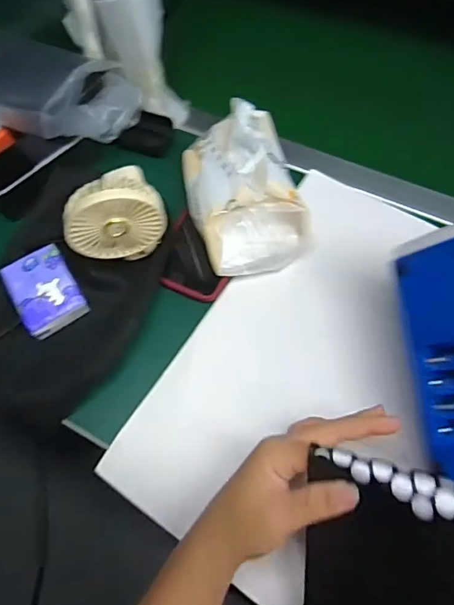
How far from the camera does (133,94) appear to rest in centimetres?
49.8

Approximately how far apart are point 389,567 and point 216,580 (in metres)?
0.13

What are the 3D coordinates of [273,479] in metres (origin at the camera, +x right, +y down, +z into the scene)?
(0.029, 0.105, 0.335)

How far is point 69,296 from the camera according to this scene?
0.46m

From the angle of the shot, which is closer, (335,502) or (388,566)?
(335,502)

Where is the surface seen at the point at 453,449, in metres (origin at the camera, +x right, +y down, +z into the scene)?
(0.149, 0.090, 0.342)

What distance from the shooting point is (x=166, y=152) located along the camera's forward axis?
1.810 ft

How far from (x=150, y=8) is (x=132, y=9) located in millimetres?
20

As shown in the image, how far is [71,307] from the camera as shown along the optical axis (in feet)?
1.52

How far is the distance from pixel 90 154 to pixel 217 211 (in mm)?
200

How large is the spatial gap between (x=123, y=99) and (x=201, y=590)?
444mm

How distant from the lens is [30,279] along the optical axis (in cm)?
46.6

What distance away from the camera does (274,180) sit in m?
0.43

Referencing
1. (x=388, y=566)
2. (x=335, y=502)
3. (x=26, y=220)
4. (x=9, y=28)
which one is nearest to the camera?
(x=335, y=502)

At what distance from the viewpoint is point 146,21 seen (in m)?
0.47

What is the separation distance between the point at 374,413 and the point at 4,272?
348 mm

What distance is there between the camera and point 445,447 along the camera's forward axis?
13.66 inches

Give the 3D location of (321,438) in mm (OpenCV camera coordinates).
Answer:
(66, 88, 361)

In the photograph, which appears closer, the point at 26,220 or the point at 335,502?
the point at 335,502

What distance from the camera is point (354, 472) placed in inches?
12.39

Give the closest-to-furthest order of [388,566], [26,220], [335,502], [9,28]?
[335,502] → [388,566] → [26,220] → [9,28]

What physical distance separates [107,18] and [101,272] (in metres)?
0.28
